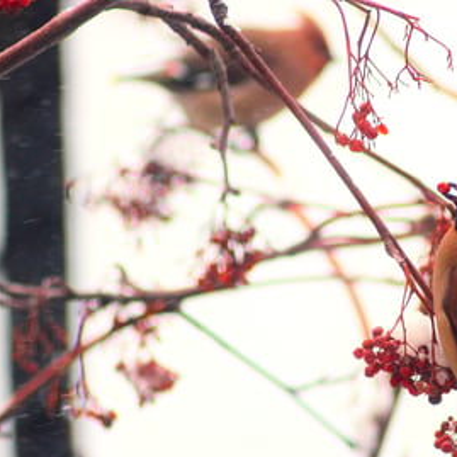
The width of the thin branch at pixel (269, 378) is 5 mm.
The actual distance between the thin branch at pixel (269, 378) and the blurred bird in background at pixel (245, 90) is close to 268 mm.
